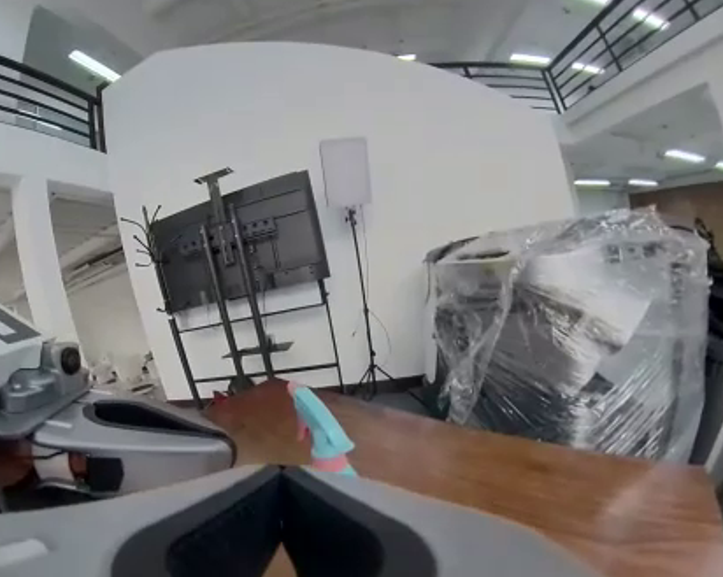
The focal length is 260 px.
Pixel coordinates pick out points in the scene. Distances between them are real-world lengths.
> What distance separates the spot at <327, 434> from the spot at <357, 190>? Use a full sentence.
The 3D distance between the spot at <327, 434> and the spot at <357, 190> comes to 1.50 meters.
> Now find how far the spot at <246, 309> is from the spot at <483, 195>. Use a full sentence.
The distance separating the spot at <483, 195> and the spot at <246, 309> is roughly 1.80 meters.
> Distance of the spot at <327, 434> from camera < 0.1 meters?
No
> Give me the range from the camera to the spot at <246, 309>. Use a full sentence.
The spot at <246, 309> has a depth from the camera of 1.65 meters.
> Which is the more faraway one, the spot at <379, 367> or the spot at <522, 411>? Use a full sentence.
Of the spot at <379, 367> and the spot at <522, 411>, the more distant from the viewpoint is the spot at <379, 367>.
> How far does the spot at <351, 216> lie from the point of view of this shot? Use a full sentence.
The depth of the spot at <351, 216> is 1.60 meters.
